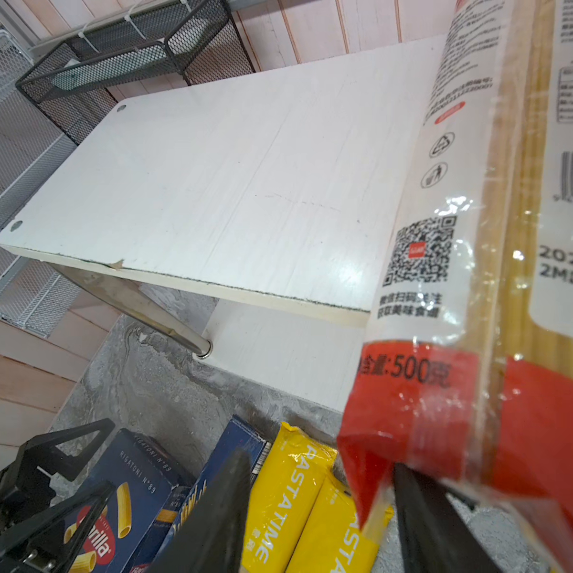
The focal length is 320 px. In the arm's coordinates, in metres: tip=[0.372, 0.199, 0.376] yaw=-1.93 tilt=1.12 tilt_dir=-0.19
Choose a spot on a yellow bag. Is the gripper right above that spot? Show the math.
Yellow bag: pixel (333, 547)
Where the gripper would land: (328, 469)
Gap right in the image ≈ -0.098 m
Gap up in the image ≈ -0.034 m
Image right, in the arm's axes = (cos(yaw), sin(yaw)) = (cos(-1.93), sin(-1.93)) = (-0.352, -0.936)
Image up, in the arm's axes = (-sin(yaw), cos(yaw)) = (0.936, -0.352)
Move = gap right × image right + gap up × image up = -0.098 × (-0.352, -0.936) + (-0.034) × (0.936, -0.352) = (0.003, 0.104) m
Target = tip + move = (0.372, 0.199) + (0.003, 0.104) = (0.375, 0.303) m
Length of the move = √(0.003² + 0.104²) = 0.104 m
Lined up (within 0.02 m)? 0.104 ≥ 0.02, so no
